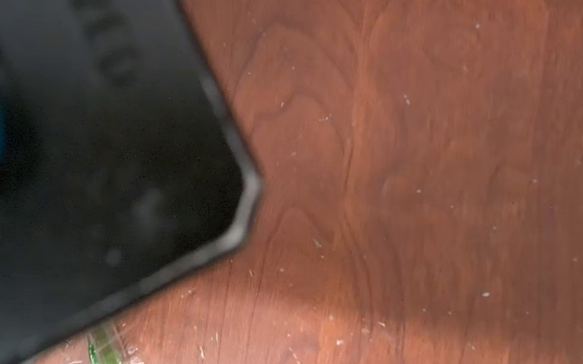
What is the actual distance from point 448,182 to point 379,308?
52 mm

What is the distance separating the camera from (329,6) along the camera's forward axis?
0.589 feet

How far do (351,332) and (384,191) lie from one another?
0.05 metres

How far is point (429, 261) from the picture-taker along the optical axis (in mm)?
169

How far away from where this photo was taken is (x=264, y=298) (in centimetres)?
16.6

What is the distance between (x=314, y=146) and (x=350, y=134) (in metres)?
0.01

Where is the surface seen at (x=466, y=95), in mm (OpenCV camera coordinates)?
(64, -31, 176)

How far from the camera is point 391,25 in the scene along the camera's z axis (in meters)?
0.18

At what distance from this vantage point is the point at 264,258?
168 mm

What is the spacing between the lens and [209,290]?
166 mm

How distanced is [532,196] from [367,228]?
5.9 cm

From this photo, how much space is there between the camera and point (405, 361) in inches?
6.51

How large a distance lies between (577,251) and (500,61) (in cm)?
7.0

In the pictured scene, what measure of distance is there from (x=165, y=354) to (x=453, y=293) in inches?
4.56

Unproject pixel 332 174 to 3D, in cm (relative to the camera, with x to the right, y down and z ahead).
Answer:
(1.5, -0.3, 17.2)

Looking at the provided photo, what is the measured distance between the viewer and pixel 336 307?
167 millimetres

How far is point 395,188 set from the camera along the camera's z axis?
172 millimetres

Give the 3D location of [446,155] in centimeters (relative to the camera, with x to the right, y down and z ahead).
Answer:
(5.7, -0.9, 17.4)
